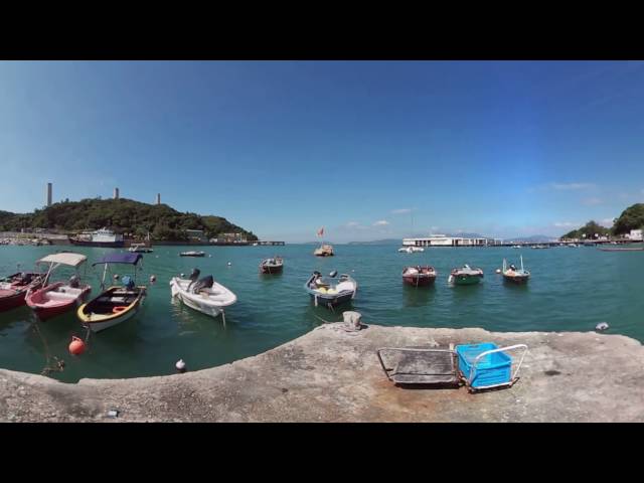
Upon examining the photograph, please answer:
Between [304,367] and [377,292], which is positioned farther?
[377,292]

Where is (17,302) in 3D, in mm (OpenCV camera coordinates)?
(-15967, 3193, 16625)

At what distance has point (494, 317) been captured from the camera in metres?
18.8

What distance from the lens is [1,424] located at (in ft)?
7.57

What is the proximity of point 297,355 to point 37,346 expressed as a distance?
11.0 metres

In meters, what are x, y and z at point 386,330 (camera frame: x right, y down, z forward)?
(2.29, 3.15, 11.20)

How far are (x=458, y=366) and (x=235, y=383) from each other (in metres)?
5.29

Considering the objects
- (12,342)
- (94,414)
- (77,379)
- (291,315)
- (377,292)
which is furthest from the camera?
(377,292)

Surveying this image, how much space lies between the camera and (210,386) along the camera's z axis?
23.1 feet

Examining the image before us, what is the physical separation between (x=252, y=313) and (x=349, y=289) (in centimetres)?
597

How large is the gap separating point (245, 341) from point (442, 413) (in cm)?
924

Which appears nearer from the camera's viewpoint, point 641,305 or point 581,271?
point 641,305

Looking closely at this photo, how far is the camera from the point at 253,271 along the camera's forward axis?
152 feet

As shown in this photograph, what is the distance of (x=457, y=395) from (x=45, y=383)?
896 cm

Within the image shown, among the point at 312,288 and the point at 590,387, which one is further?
the point at 312,288

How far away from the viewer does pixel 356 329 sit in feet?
36.2

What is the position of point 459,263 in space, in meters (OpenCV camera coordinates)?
(27.74, 4.37, 64.00)

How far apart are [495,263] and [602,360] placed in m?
60.6

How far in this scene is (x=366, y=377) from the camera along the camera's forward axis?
25.2ft

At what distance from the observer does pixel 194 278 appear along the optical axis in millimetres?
19219

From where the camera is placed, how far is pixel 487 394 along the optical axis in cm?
675

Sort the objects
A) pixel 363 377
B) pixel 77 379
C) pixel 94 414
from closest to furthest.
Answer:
pixel 94 414 < pixel 363 377 < pixel 77 379

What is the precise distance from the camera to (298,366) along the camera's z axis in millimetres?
8352
